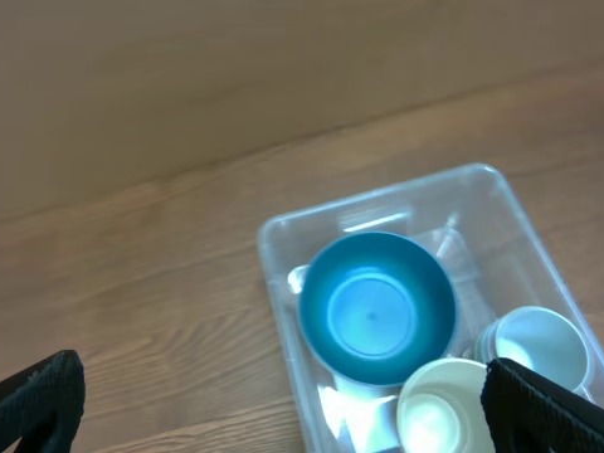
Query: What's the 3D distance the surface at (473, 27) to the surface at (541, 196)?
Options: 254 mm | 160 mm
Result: 254 mm
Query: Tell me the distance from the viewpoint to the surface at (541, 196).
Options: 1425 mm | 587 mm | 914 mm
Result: 587 mm
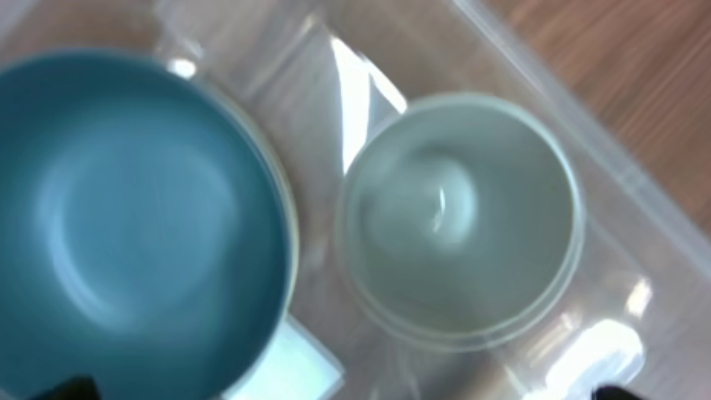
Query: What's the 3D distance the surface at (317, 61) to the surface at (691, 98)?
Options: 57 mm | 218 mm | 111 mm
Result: 218 mm
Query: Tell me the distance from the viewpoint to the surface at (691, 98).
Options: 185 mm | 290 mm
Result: 290 mm
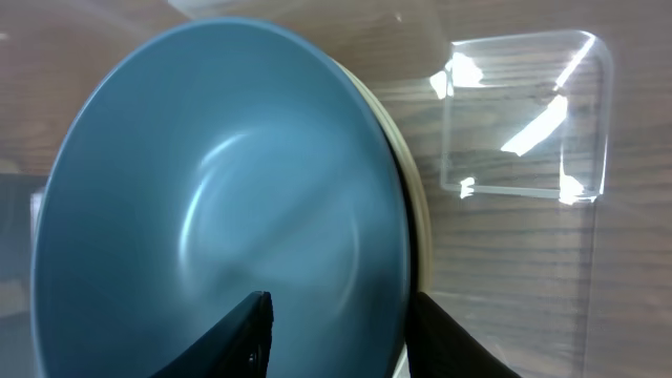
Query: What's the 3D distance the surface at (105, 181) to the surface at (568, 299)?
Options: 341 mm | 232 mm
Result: 232 mm
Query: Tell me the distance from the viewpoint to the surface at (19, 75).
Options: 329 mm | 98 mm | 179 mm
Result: 329 mm
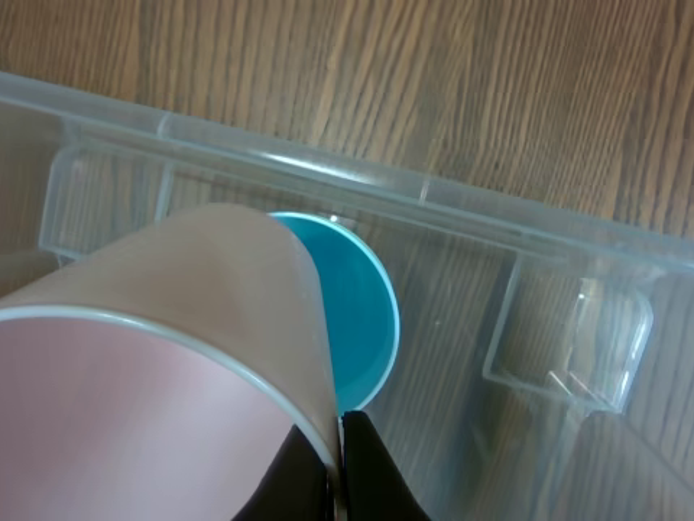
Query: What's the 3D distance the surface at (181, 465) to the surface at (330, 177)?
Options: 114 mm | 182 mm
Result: 182 mm
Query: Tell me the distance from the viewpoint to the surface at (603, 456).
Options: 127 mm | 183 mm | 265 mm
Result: 265 mm
